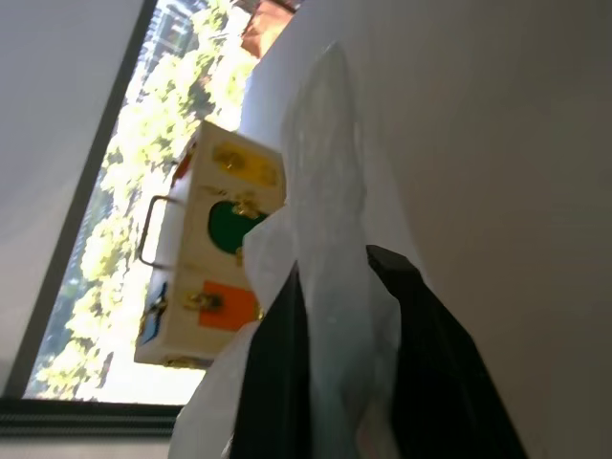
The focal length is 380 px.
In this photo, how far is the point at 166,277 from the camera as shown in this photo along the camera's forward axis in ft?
1.334

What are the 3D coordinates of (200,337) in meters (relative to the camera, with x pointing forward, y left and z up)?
(0.391, 0.112, -0.110)

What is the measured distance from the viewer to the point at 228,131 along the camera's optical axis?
519mm

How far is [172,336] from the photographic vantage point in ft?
1.225

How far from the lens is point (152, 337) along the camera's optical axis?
398 millimetres

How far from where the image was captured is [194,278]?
1.335ft

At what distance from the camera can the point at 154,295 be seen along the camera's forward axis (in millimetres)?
423

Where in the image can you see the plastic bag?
[331,287]

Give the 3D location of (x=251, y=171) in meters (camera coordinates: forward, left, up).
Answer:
(0.516, 0.078, 0.081)

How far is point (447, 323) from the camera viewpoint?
0.212 feet

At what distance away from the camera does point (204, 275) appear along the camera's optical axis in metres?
0.415
